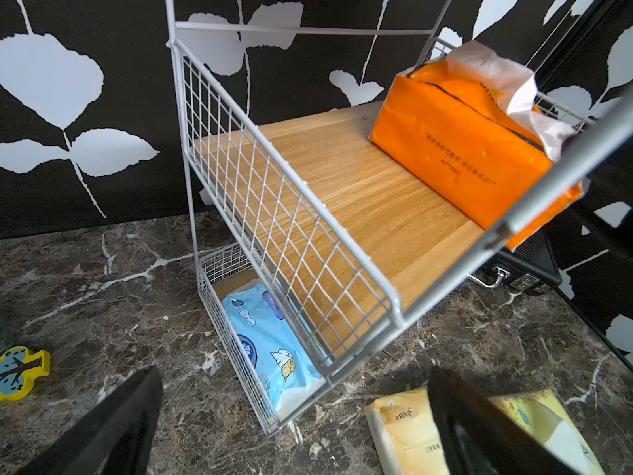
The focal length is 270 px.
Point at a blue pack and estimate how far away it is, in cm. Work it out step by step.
Location: (287, 370)
Edges: (236, 293), (295, 388)
Apparent size = √((295 − 236)² + (388 − 293)²) = 112 px
Actual size ≈ 12.5 cm
Depth = focal length × actual size ÷ apparent size = 270 × 12.5 ÷ 112 = 30.1 cm
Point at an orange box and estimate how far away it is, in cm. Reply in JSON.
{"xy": [445, 131], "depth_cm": 21.7}
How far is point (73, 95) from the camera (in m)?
0.316
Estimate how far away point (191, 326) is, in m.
0.364
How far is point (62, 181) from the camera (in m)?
0.384
